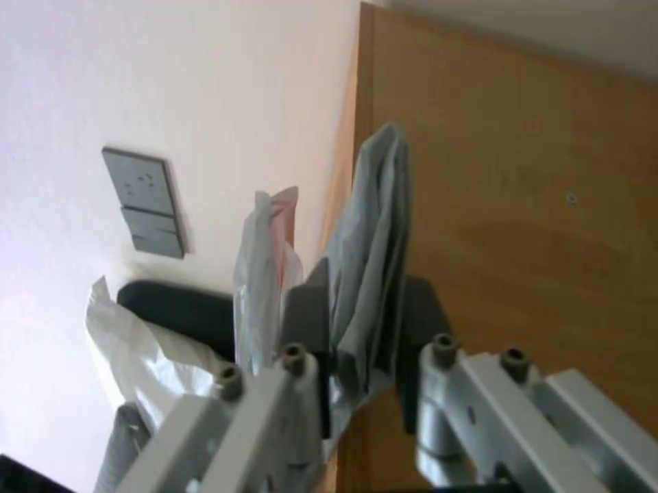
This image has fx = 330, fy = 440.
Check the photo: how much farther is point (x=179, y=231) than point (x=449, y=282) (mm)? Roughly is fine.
387mm.
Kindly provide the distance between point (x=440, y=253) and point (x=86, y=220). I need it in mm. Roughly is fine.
615mm.
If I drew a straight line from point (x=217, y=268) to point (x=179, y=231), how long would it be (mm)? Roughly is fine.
88mm.
